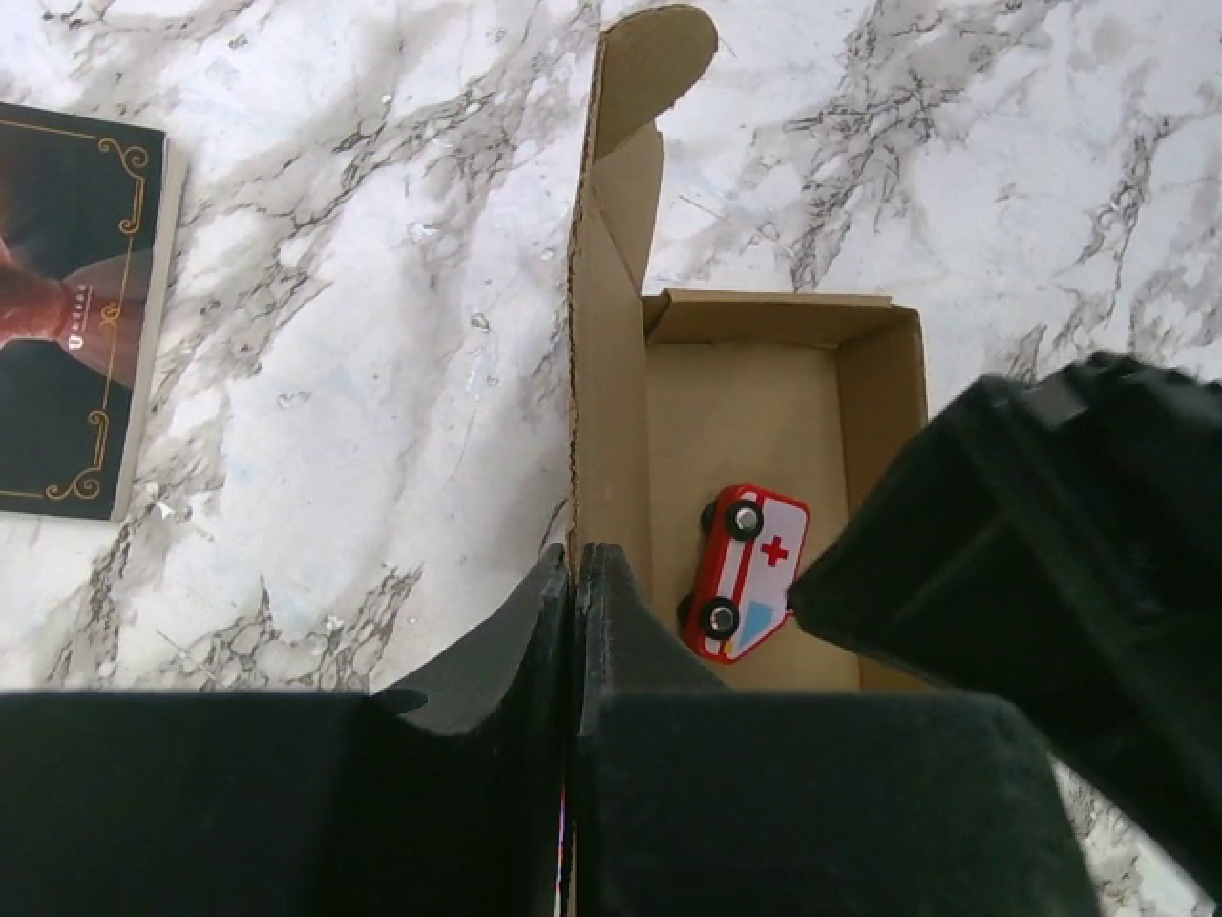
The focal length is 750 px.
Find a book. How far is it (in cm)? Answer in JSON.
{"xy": [90, 190], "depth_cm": 27.2}
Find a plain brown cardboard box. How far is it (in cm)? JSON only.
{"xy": [787, 392], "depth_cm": 32.1}
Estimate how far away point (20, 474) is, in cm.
26.3
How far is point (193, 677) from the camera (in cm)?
27.3
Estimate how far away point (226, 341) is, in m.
0.29
